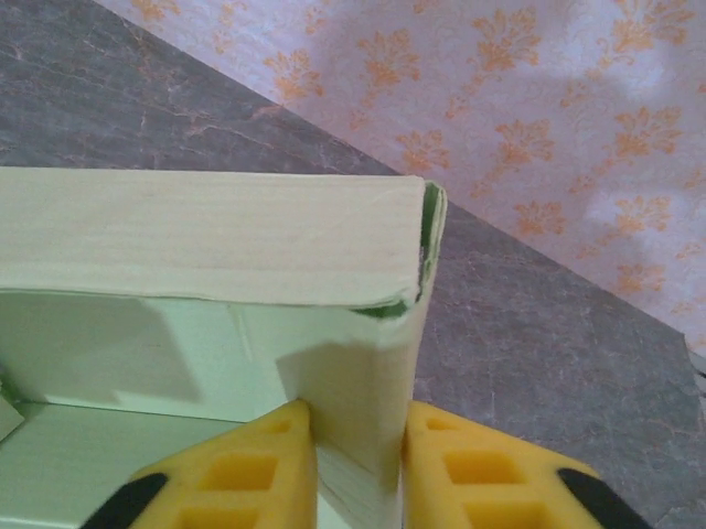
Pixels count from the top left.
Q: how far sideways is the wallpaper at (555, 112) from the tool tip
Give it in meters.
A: right by 0.168 meters
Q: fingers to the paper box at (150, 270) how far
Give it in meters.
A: 0.053 meters
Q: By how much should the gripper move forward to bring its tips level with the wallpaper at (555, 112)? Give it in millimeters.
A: 315 millimeters
